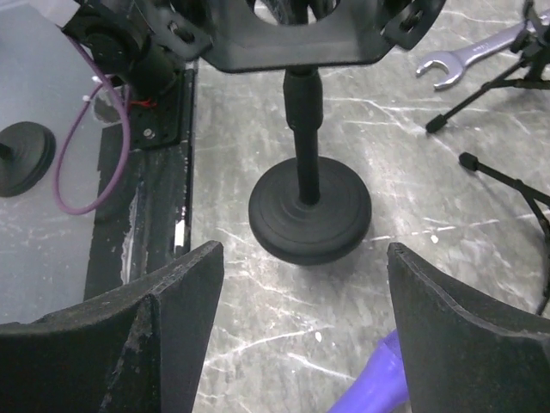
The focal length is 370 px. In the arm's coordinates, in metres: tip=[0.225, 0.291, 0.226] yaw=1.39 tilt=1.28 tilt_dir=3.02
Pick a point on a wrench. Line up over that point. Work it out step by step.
Wrench: at (454, 60)
Where the gripper would land: (360, 315)
Offset right in the image: about 0.117 m
Offset up in the image: about 0.271 m
Image right, in the arm's axes = (cos(yaw), sin(yaw)) = (cos(1.39), sin(1.39)) = (0.180, 0.984)
Image up, in the arm's axes = (-sin(yaw), cos(yaw)) = (-0.984, 0.180)
Move = offset right * image right + offset up * image up = 0.117 * (0.180, 0.984) + 0.271 * (-0.984, 0.180) = (-0.246, 0.164) m
Goal = tip + move = (0.225, 0.291) + (-0.246, 0.164) = (-0.021, 0.455) m
Distance to move = sqrt((-0.246)^2 + 0.164^2) = 0.296 m
Lined up before the move (within 0.02 m)? 0.296 >= 0.02, so no
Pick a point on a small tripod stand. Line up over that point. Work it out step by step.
Small tripod stand: at (545, 49)
Where the gripper would land: (360, 315)
Offset right in the image: about 0.180 m
Offset up in the image: about 0.215 m
Image right, in the arm's axes = (cos(yaw), sin(yaw)) = (cos(1.39), sin(1.39)) = (0.180, 0.984)
Image up, in the arm's axes = (-sin(yaw), cos(yaw)) = (-0.984, 0.180)
Move = offset right * image right + offset up * image up = 0.180 * (0.180, 0.984) + 0.215 * (-0.984, 0.180) = (-0.179, 0.216) m
Goal = tip + move = (0.225, 0.291) + (-0.179, 0.216) = (0.046, 0.507) m
Distance to move = sqrt((-0.179)^2 + 0.216^2) = 0.281 m
Lined up before the move (within 0.02 m)? 0.281 >= 0.02, so no
